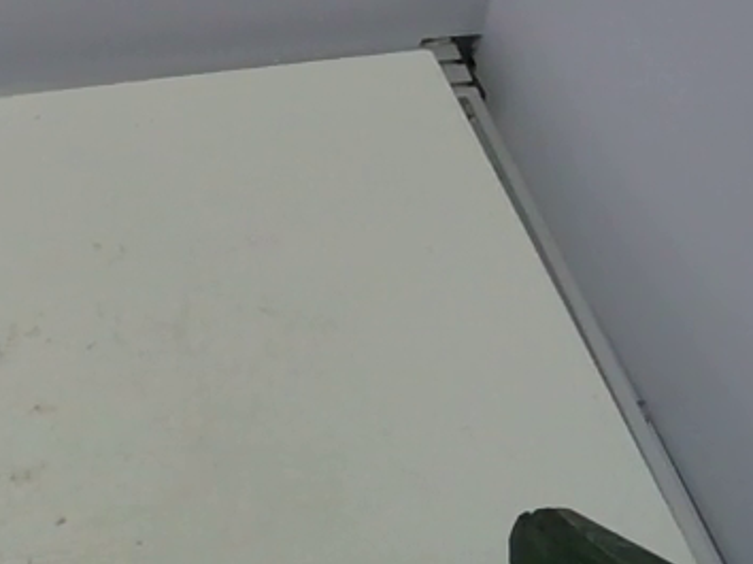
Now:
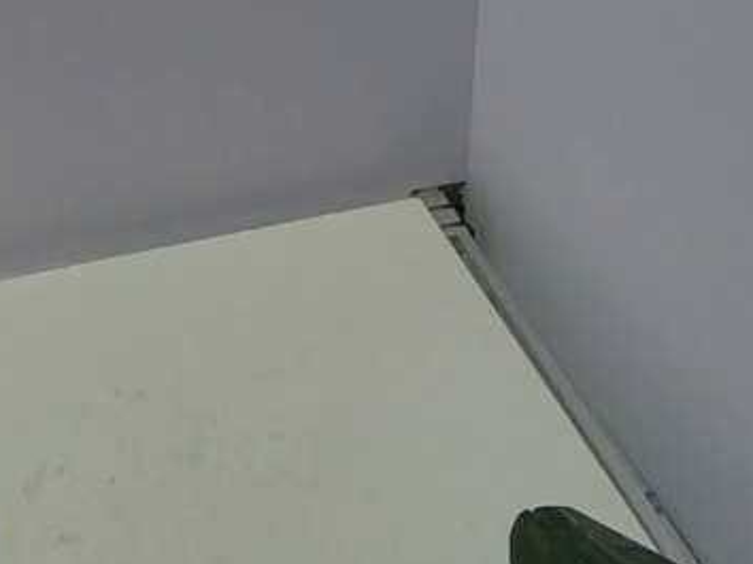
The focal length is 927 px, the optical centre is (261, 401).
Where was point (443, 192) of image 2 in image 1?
[455, 45]
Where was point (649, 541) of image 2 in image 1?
[642, 463]
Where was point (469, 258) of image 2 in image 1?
[477, 124]
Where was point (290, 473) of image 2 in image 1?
[280, 355]
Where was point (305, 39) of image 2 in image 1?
out of view
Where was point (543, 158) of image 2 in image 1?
[578, 27]
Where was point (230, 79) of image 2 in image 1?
out of view
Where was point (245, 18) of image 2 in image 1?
out of view
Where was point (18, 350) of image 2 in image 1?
out of view
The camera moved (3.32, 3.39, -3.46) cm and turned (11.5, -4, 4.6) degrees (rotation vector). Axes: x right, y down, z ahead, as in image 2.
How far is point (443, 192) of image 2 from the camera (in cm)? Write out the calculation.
Match in image 1: (455, 45)
Lens distortion: small
With the camera's turn undone = (455, 45) rotated by (-11.5, 4, -4.6) degrees = (490, 226)
Shift in x = 490 − 443 = 47 px
Pixels from centre = 490 − 261 = 229 px
Depth = (focal length × move right − pixels from centre × move ahead) / shift = (927 × 3.32 − 229 × (-3.46)) / 47 = (3077.64 − (-792.34)) / 47 = 3869.98 / 47 = 82.3 cm
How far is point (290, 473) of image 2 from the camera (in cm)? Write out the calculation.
Match in image 1: (280, 355)
Lens distortion: small
With the camera's turn undone = (280, 355) rotated by (-11.5, 4, -4.6) degrees = (349, 538)
Shift in y = 538 − 473 = 65 px
Pixels from centre = 538 − 401 = 137 px
Depth = (focal length × move down − pixels from centre × move ahead) / shift = (927 × 3.39 − 137 × (-3.46)) / 65 = (3142.53 − (-474.02)) / 65 = 3616.55 / 65 = 55.6 cm
